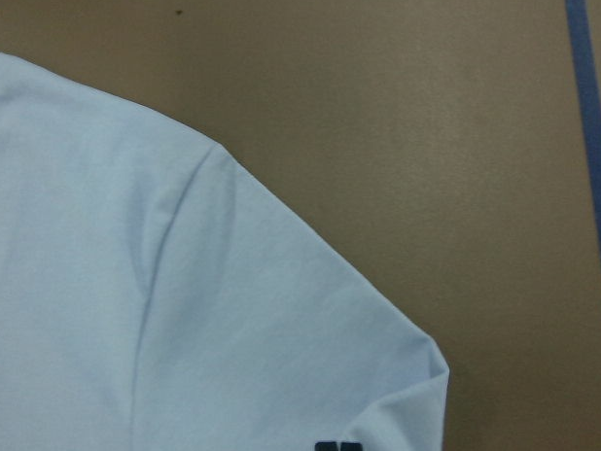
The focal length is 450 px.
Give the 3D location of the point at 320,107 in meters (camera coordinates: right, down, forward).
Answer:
(0.010, -0.062, 0.234)

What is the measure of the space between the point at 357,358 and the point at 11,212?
192mm

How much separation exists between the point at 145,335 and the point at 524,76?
0.225m

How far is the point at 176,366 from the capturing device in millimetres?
204

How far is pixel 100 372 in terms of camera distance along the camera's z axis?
206 mm

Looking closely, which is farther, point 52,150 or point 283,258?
point 52,150

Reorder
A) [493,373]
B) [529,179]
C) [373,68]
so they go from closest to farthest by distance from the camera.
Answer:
[493,373]
[529,179]
[373,68]

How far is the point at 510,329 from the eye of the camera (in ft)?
0.635

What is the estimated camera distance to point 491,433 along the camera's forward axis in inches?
7.19

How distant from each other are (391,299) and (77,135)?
187 mm

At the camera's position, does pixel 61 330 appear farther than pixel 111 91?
No

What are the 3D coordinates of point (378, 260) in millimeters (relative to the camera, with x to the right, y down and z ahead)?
(36, 16, 208)

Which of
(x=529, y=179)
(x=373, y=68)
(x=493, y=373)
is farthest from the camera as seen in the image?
(x=373, y=68)

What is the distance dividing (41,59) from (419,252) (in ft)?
0.788

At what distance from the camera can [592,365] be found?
0.186m

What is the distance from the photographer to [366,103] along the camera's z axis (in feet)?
0.761

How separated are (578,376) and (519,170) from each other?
3.69 inches

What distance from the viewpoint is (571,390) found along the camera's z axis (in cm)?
18.4

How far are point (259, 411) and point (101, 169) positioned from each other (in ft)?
0.480

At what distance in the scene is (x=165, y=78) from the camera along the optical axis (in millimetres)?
250

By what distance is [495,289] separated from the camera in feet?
0.652

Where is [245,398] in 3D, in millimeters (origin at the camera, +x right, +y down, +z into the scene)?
(-24, 75, 196)
